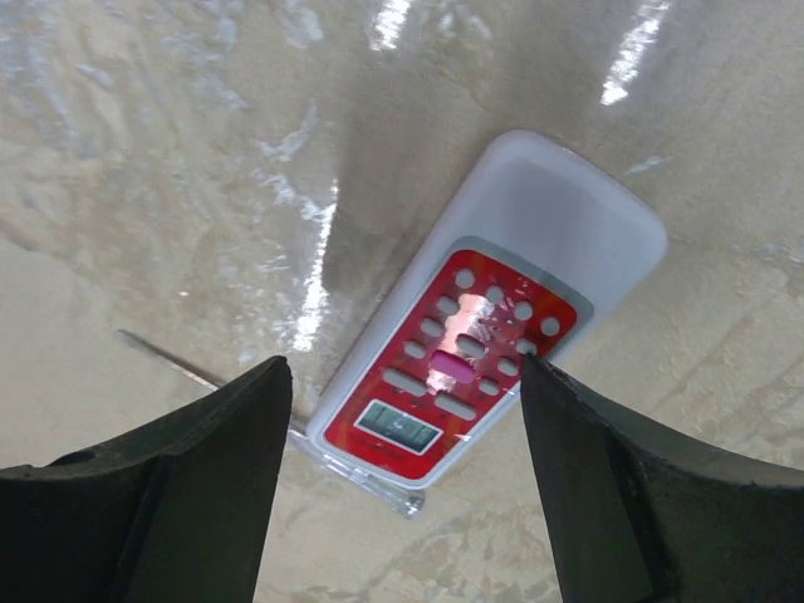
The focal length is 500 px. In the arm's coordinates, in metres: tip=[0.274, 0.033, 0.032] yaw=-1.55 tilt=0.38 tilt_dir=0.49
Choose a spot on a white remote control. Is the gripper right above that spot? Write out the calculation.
White remote control: pixel (540, 244)
Where the gripper would land: (408, 364)
Gap right in the image ≈ 0.035 m
Gap up in the image ≈ 0.041 m
Image right, in the arm's axes = (cos(yaw), sin(yaw)) = (cos(-1.55), sin(-1.55)) = (0.021, -1.000)
Image up, in the arm's axes = (-sin(yaw), cos(yaw)) = (1.000, 0.021)
Move = gap right * image right + gap up * image up = 0.035 * (0.021, -1.000) + 0.041 * (1.000, 0.021) = (0.042, -0.034) m
Target = tip + move = (0.274, 0.033) + (0.042, -0.034) = (0.316, -0.001) m
Length of the move = sqrt(0.042^2 + (-0.034)^2) = 0.054 m
Lined up (within 0.02 m)? 0.054 >= 0.02, so no
